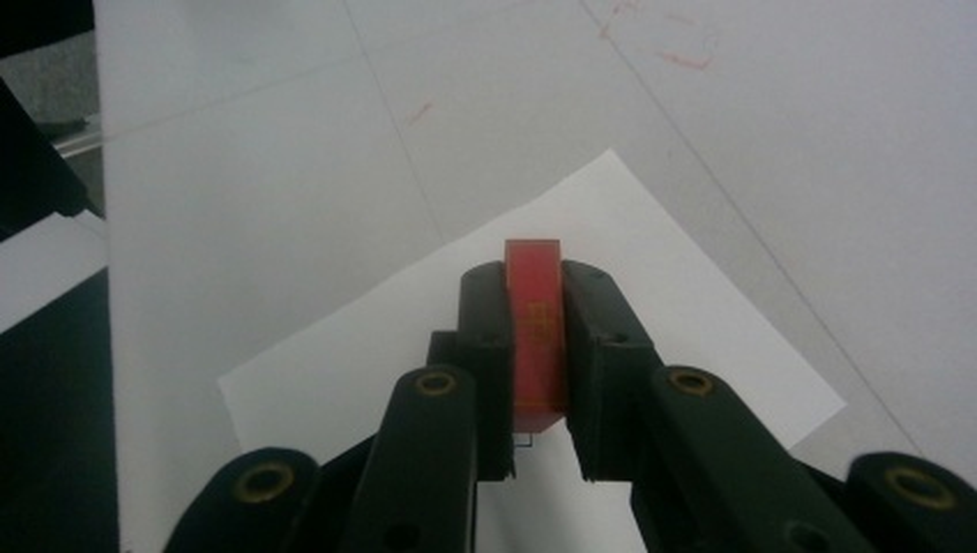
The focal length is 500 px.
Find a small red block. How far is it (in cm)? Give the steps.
Location: (535, 316)
Endpoints: (531, 241), (541, 430)
Apparent size = sqrt((541 - 531)^2 + (430 - 241)^2) = 189 px
True size: about 3.9 cm
Depth = focal length * true size / apparent size = 500 * 3.9 / 189 = 10.3 cm
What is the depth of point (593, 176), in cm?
16.9
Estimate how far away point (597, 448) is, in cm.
7.6
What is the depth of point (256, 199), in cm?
17.5
